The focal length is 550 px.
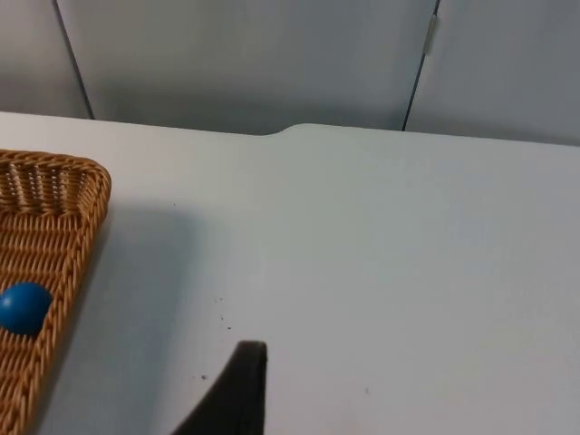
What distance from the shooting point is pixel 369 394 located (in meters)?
0.46

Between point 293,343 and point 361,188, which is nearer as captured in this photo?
point 293,343

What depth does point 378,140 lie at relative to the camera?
652 mm

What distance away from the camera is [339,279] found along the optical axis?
0.53 metres

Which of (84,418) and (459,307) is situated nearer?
(84,418)

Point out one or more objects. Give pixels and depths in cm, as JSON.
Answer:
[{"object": "ball", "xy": [23, 309], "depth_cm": 44.8}, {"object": "basket", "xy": [54, 236], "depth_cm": 53.7}]

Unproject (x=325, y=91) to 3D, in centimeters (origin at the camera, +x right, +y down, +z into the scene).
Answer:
(4.4, -17.0, 66.0)

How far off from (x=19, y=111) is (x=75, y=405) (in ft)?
1.46

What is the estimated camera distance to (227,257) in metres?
0.54

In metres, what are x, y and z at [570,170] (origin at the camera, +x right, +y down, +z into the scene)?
(0.318, -0.071, 0.631)

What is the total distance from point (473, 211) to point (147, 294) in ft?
1.13

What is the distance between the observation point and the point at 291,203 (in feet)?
1.93

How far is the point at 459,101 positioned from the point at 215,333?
39.7cm

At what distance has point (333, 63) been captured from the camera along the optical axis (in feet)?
2.06

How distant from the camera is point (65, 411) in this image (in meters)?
0.45

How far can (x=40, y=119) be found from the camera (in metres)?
0.66

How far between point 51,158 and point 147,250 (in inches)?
4.86
